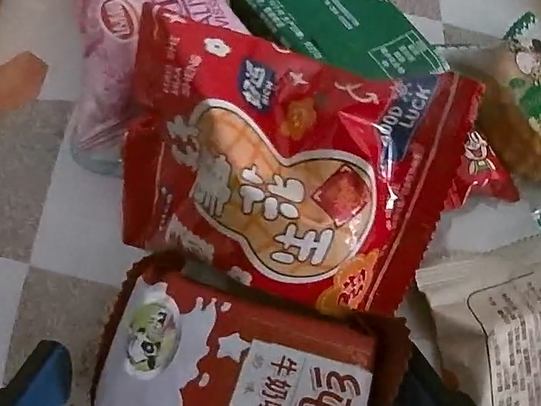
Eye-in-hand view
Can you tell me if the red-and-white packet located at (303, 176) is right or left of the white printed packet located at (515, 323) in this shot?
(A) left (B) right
A
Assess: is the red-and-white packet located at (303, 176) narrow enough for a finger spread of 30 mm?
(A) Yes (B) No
B
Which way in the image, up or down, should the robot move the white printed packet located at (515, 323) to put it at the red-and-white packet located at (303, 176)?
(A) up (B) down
A
